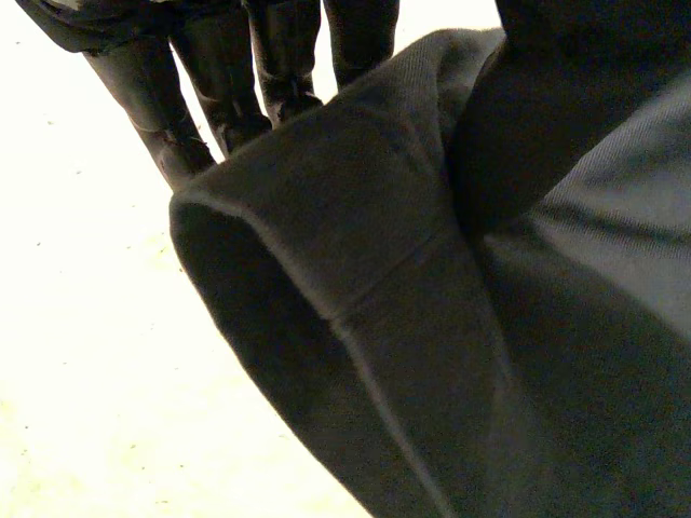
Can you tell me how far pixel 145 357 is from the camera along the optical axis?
16.61 inches

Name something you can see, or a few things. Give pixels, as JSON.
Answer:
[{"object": "shorts", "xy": [410, 325]}]

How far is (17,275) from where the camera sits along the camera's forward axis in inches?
15.88

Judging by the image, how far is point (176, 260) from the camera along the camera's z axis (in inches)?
17.26

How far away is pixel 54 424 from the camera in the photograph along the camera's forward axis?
0.399m

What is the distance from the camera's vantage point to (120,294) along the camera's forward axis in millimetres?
423

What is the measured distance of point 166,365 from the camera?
0.426 metres

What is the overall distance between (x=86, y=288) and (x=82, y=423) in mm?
130

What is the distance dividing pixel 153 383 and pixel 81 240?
16.0cm

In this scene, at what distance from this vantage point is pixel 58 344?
1.332 feet

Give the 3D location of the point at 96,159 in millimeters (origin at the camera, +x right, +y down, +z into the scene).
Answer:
(-256, -106, 430)

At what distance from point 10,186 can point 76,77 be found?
5.05 inches

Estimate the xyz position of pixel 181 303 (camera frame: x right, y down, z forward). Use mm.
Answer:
(-169, 42, 435)

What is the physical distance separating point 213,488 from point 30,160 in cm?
37.4

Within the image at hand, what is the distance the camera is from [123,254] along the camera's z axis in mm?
428
